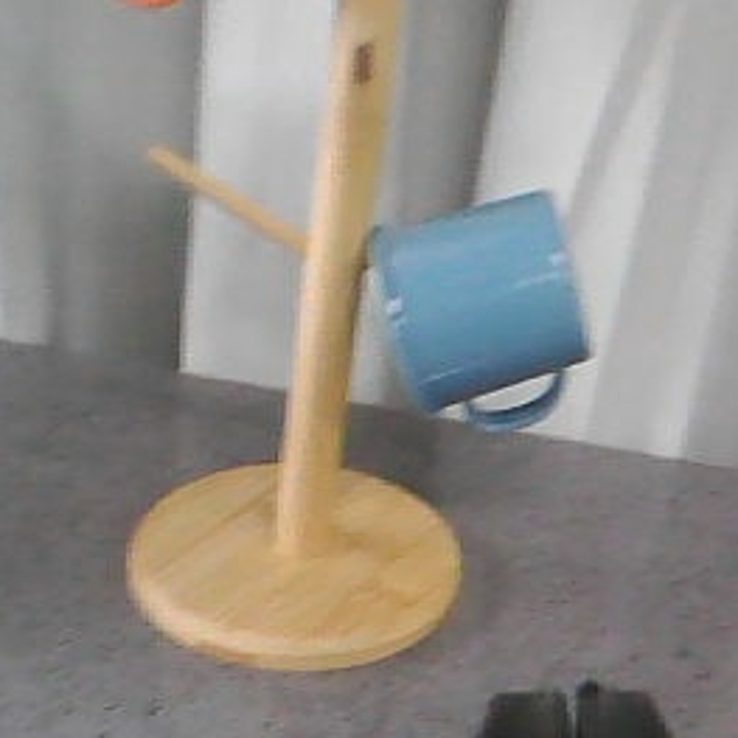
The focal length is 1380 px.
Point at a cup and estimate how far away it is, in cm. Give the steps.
Position in the image: (478, 282)
Edges: (393, 341), (576, 298)
Size in the image = √((576 − 393)² + (341 − 298)²) = 188 px
Actual size ≈ 6.7 cm
Depth = focal length × actual size / size in the image = 1380 × 6.7 / 188 = 49.2 cm
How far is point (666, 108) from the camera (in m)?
0.62
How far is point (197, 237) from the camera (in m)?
0.68
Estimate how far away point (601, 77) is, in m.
0.62
